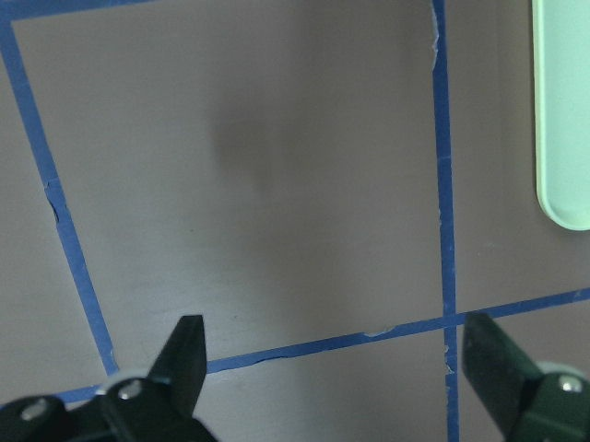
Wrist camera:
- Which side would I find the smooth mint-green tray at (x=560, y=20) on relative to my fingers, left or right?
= right
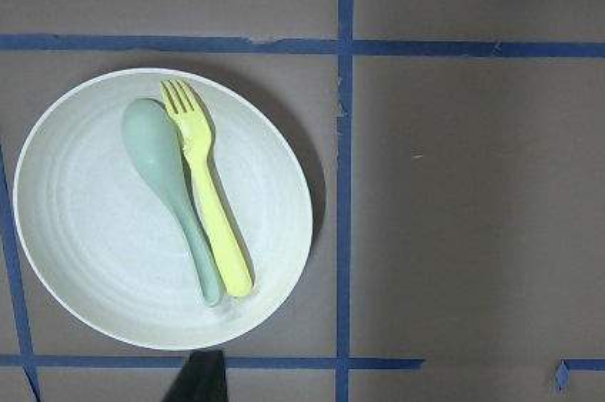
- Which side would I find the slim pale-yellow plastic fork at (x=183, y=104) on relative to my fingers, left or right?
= left
